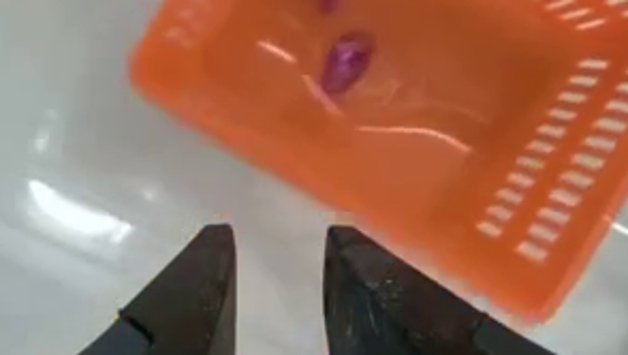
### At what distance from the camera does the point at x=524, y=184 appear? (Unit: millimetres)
266 mm

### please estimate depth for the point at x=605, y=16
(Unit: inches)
10.0 in

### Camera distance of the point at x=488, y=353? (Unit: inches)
2.8 in

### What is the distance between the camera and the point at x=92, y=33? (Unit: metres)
0.245 m

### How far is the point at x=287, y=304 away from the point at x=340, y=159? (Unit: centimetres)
6.0 cm

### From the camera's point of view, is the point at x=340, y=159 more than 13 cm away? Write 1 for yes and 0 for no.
1

